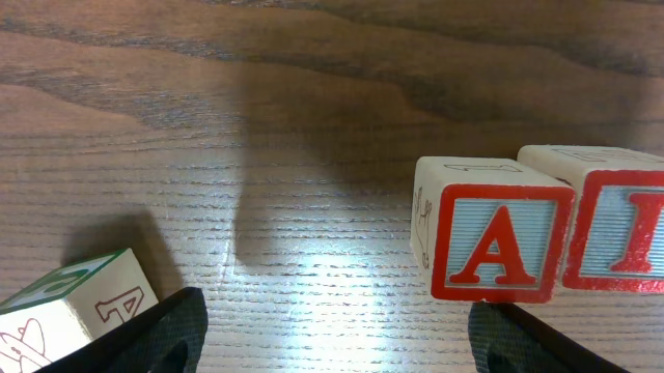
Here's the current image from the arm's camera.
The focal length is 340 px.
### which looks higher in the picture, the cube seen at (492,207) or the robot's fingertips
the cube seen at (492,207)

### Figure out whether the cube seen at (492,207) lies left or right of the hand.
right

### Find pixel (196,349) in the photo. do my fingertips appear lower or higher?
higher

